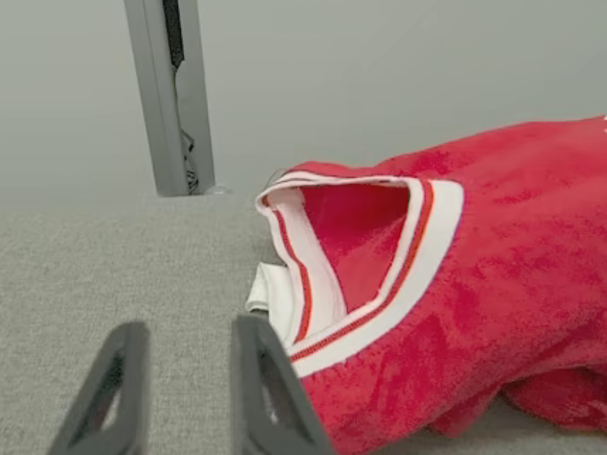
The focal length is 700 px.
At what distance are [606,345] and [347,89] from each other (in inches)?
20.24

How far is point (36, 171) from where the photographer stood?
701 mm

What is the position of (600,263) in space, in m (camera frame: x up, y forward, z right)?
(-0.011, 0.215, 0.083)

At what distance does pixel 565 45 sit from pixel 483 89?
0.078m

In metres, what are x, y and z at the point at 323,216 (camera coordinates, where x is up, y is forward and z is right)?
(0.005, 0.325, 0.008)

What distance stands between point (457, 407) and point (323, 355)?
45mm

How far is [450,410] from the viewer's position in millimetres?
224

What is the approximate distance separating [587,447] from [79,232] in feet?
0.881

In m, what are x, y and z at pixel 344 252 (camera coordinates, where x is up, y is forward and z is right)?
(-0.011, 0.305, 0.016)

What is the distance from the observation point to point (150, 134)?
2.308 ft

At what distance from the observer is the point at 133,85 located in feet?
2.220

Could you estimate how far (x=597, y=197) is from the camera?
224 mm

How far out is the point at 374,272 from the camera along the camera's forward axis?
0.269 metres

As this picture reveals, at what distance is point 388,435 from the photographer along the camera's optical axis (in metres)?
0.204

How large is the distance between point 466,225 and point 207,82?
0.501 metres

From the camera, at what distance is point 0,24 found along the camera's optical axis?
637 mm

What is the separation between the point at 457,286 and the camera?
0.217 meters
